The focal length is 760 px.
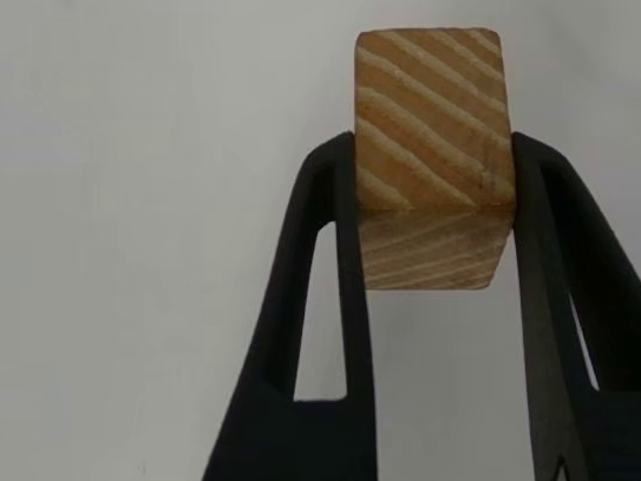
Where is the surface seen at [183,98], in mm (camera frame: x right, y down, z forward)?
(-49, -52, 280)

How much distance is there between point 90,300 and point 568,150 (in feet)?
0.621

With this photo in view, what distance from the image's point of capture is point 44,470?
1.055 ft

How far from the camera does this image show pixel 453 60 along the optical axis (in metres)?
0.121

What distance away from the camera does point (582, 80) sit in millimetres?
264

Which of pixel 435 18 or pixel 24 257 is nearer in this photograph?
pixel 435 18

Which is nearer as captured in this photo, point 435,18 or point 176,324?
point 435,18

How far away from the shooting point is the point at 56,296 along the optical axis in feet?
0.996

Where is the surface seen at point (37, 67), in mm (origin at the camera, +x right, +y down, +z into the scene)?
(-102, -63, 282)

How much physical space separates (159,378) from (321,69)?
136 millimetres

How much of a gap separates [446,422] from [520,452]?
3.1cm

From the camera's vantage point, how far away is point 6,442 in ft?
1.051

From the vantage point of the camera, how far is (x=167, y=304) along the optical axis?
0.300 metres

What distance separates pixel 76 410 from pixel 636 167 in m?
0.236

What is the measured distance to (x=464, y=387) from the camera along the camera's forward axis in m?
0.295

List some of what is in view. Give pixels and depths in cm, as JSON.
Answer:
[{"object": "wedge", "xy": [431, 112], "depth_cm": 11.9}]

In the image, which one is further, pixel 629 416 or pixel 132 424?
pixel 132 424

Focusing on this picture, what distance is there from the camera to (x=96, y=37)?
27.8 cm
